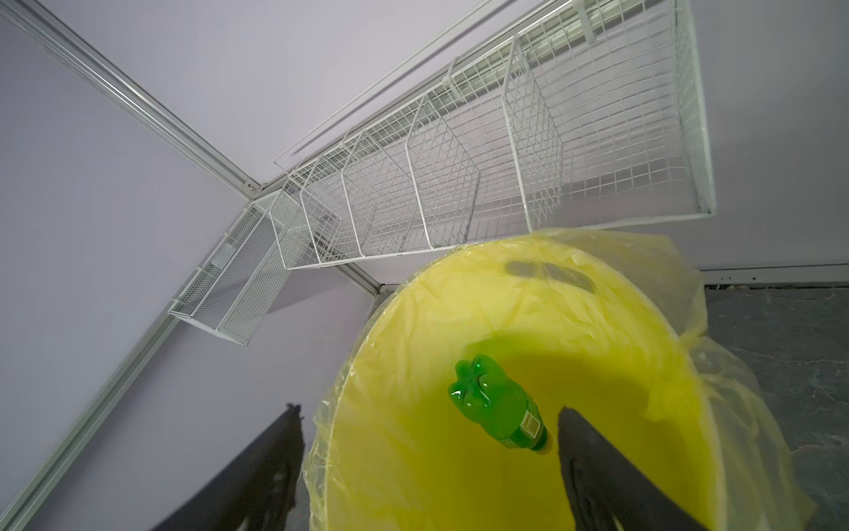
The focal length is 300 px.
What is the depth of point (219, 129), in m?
0.561
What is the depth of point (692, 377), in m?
0.138
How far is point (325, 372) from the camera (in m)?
0.797
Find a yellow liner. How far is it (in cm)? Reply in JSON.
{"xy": [597, 321], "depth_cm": 26.2}
